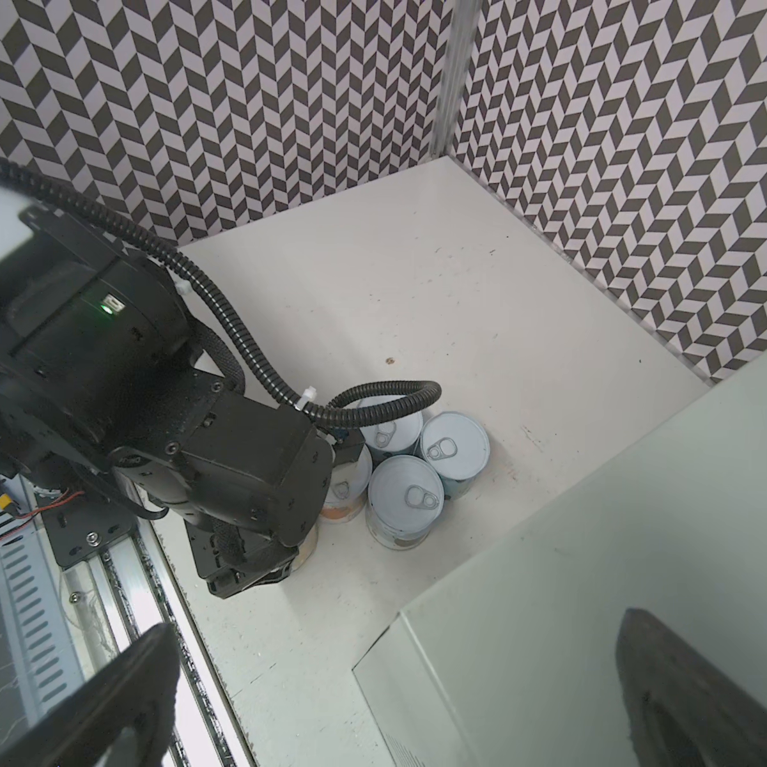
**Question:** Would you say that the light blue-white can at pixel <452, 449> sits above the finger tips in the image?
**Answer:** Yes.

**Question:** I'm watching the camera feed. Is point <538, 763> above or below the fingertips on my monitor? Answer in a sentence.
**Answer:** In the photo, point <538, 763> is below the fingertips.

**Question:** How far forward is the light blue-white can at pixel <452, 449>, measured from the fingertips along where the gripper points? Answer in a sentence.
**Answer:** The axial distance from the jaws to the light blue-white can at pixel <452, 449> is 31.6 centimeters.

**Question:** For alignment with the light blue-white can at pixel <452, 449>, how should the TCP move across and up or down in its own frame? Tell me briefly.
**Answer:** Move the gripper 7.5 centimeters right and 15.2 centimeters down.

